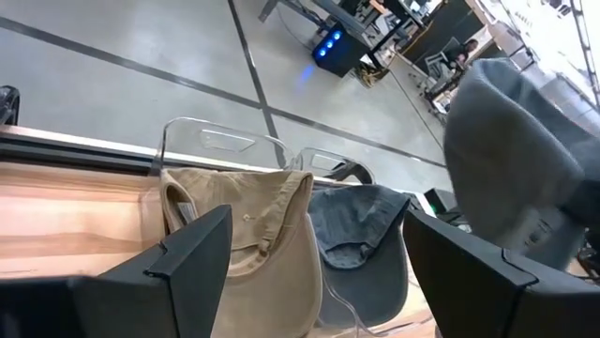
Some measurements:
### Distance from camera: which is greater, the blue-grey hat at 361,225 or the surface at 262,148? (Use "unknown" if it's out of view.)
The blue-grey hat at 361,225

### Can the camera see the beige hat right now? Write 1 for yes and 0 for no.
1

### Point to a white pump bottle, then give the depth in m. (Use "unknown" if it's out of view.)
unknown

